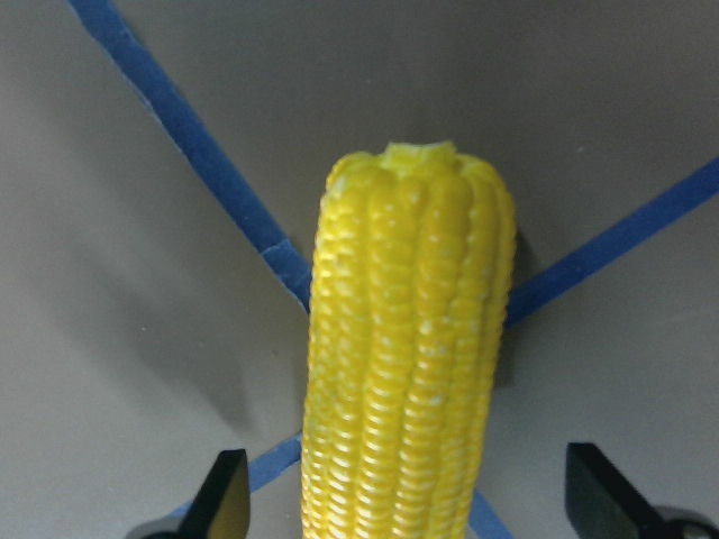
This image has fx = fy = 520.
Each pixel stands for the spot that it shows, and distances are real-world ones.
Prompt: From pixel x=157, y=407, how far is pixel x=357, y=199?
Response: Around 0.108m.

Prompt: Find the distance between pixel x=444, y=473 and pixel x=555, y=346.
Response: Around 0.065m.

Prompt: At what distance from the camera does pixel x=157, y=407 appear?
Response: Around 0.173m.

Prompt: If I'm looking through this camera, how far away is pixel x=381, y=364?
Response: Around 0.122m.

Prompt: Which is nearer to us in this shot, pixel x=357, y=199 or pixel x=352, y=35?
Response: Pixel x=357, y=199.

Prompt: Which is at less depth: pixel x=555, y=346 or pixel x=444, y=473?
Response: Pixel x=444, y=473.

